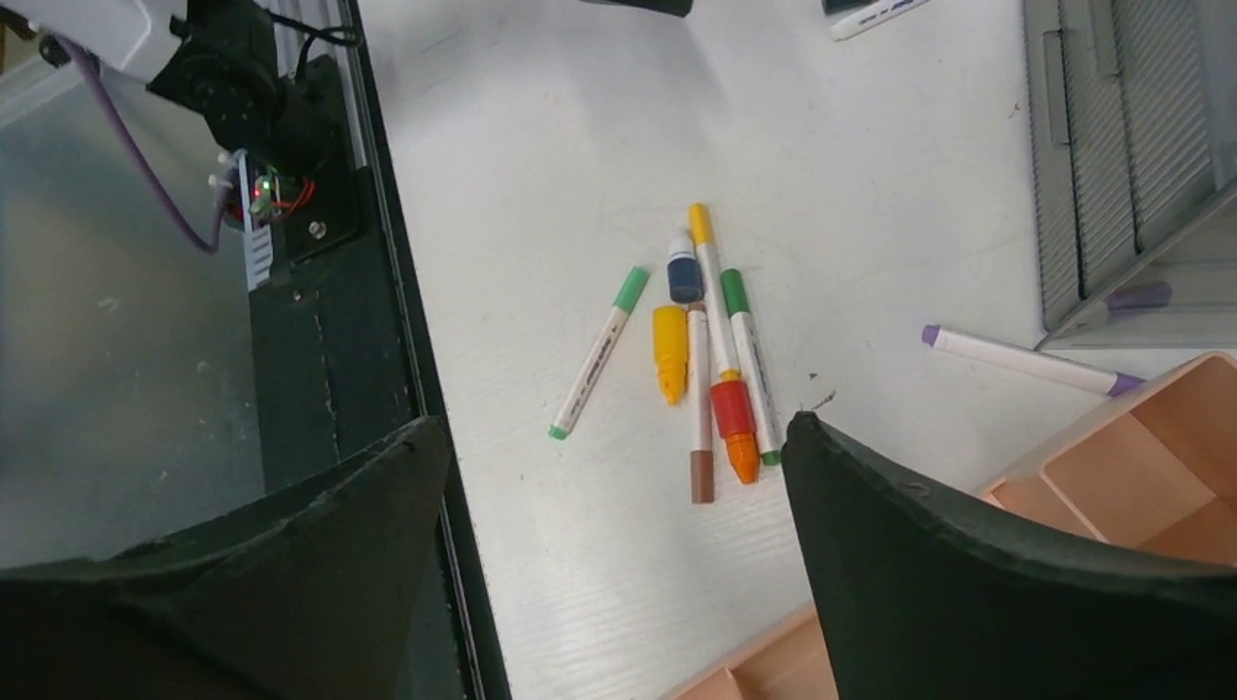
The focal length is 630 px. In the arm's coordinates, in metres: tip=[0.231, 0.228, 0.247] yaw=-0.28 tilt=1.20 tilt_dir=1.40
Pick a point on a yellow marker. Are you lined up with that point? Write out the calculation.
Yellow marker: at (667, 317)
Going straight down, the gripper lands at: (732, 505)
Gap right in the image ≈ -0.033 m
Gap up in the image ≈ 0.113 m
Image right, in the arm's axes = (cos(yaw), sin(yaw)) = (cos(-0.28), sin(-0.28)) = (0.961, -0.276)
Image up, in the arm's axes = (-sin(yaw), cos(yaw)) = (0.276, 0.961)
Move = gap right * image right + gap up * image up = -0.033 * (0.961, -0.276) + 0.113 * (0.276, 0.961) = (-0.001, 0.118) m
Goal = tip + move = (0.231, 0.228) + (-0.001, 0.118) = (0.230, 0.346) m
Distance to move = sqrt((-0.001)^2 + 0.118^2) = 0.118 m
Lined up (within 0.02 m)? 0.118 >= 0.02, so no
